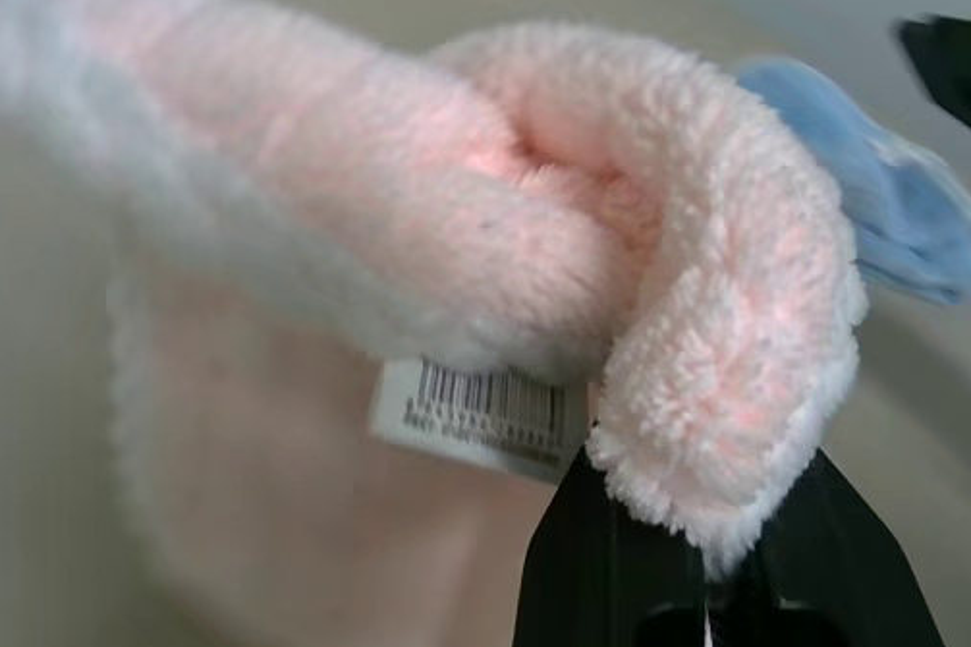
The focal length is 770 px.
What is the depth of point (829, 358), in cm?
6.6
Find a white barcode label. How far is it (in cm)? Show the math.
Position in the image: (508, 421)
Opposite edges: (469, 462), (491, 372)
Apparent span = √((491 - 469)² + (462 - 372)²) = 93 px
Physical span ≈ 1.0 cm
Depth = focal length · physical span / apparent span = 770 · 1.0 / 93 = 8.3 cm
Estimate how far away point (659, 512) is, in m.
0.06
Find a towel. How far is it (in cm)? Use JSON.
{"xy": [915, 219], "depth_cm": 45.0}
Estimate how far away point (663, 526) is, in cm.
6.3
